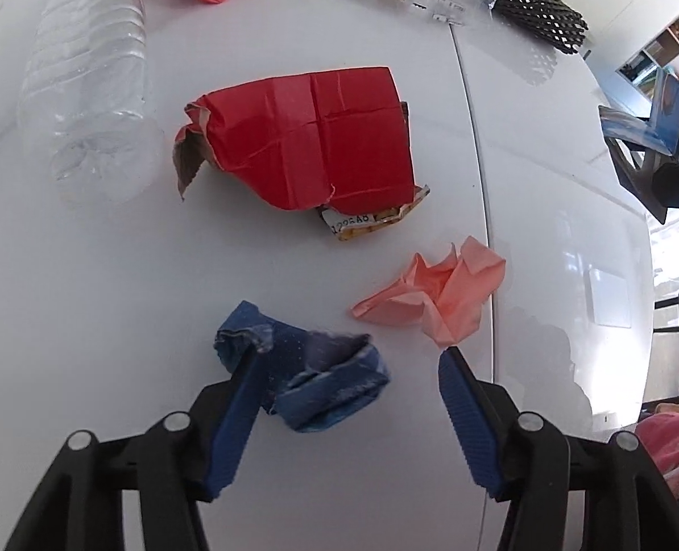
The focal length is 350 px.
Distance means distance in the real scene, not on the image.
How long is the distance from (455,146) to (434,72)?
6.6cm

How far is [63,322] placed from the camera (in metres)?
0.11

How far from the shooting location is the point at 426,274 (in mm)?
140

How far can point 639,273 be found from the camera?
21.5 centimetres

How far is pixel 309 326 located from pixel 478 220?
106 mm

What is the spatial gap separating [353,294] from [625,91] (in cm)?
326.8

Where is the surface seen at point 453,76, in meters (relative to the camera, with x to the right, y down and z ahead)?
(0.080, -0.141, 0.209)

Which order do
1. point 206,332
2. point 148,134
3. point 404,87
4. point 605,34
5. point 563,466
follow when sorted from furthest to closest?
point 605,34 > point 404,87 > point 206,332 > point 148,134 > point 563,466

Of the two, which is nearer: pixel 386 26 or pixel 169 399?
pixel 169 399

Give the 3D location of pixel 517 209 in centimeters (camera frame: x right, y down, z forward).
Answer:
(10.6, -3.9, 18.7)

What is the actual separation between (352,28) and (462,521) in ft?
0.98

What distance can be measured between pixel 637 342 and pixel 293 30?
334 mm

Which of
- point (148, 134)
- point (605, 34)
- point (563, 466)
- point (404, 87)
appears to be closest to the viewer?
point (563, 466)

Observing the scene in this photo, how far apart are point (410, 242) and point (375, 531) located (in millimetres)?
132

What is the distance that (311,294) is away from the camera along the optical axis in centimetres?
14.1

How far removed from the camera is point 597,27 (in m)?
1.42

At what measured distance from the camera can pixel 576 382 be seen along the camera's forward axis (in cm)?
16.6

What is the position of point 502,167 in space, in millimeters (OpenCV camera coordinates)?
(101, -67, 193)

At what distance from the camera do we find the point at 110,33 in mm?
90

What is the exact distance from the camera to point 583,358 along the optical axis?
0.564ft

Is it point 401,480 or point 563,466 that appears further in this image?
point 401,480

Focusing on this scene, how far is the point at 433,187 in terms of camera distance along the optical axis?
6.80 inches

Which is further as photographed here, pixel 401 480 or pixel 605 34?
pixel 605 34
